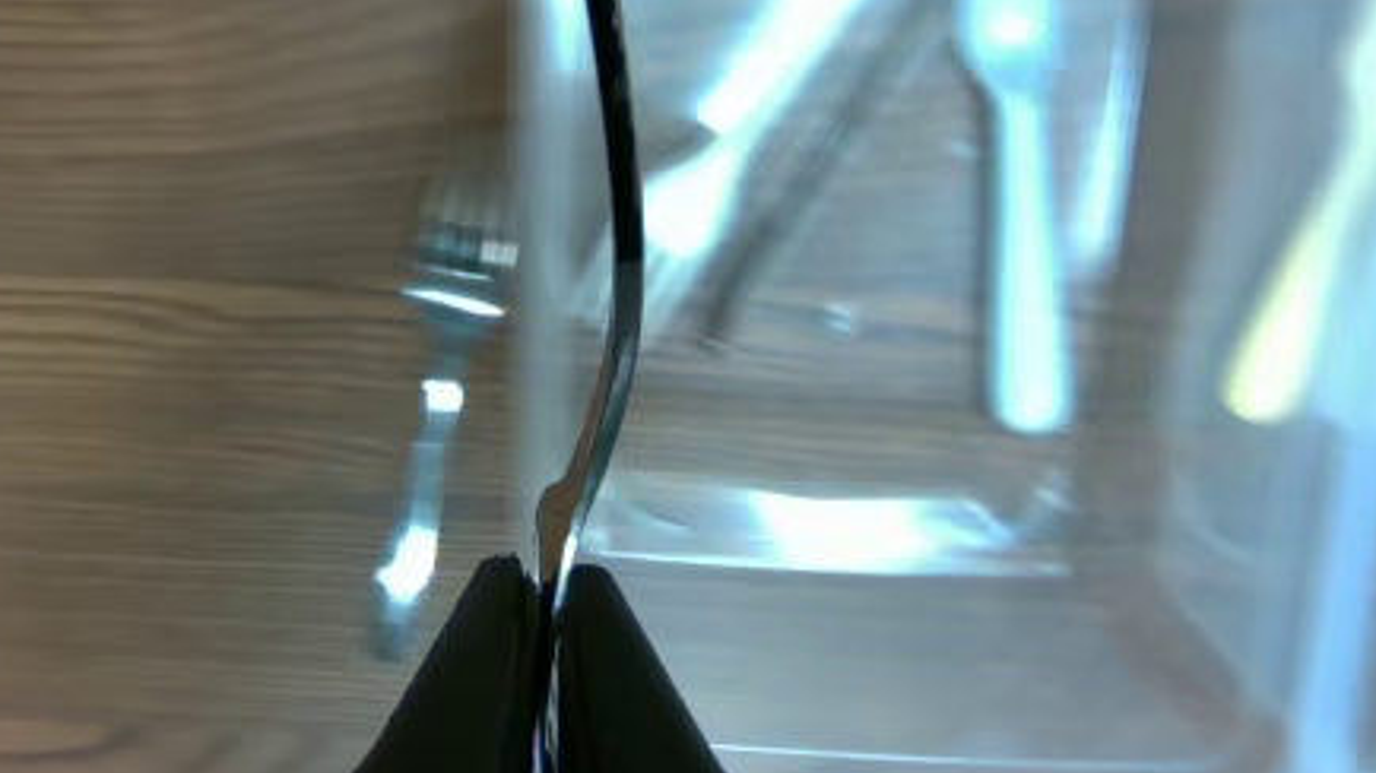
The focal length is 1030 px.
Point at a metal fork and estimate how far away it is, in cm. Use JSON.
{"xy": [464, 248], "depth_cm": 32.8}
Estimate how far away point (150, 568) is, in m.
0.351
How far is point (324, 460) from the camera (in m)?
0.342
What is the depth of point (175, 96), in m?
0.324
